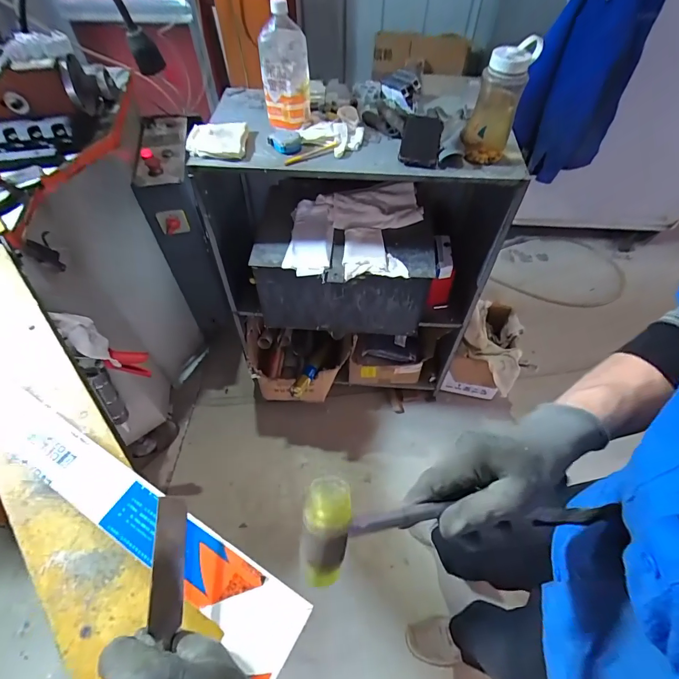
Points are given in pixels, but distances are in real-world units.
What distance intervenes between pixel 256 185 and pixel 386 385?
2.788 ft

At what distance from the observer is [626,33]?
1.170m

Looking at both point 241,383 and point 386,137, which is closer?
point 386,137

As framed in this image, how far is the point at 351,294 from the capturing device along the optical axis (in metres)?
1.002

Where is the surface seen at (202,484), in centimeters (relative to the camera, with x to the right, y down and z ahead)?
(-46.7, 49.5, 133.9)

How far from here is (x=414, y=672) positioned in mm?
1075

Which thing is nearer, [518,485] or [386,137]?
[518,485]

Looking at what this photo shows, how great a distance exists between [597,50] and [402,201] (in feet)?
2.600

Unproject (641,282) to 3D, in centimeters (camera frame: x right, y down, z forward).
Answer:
(144.2, -27.2, 187.2)

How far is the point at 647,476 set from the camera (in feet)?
0.982

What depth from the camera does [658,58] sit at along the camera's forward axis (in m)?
1.221

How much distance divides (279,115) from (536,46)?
0.528m

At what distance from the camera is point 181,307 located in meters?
1.377

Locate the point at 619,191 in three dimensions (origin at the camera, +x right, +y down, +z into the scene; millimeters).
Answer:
(1210, -639, 1695)

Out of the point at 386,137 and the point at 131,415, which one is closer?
the point at 386,137

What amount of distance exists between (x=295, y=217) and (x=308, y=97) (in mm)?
289

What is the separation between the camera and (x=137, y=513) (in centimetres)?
35.1

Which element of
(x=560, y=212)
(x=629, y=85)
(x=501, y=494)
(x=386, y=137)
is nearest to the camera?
(x=501, y=494)

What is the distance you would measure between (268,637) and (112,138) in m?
1.141

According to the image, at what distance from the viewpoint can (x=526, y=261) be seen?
1985 mm

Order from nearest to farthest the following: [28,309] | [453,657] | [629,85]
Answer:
[28,309] → [453,657] → [629,85]

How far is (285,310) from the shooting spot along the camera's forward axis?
109.0cm

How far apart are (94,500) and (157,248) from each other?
958 millimetres
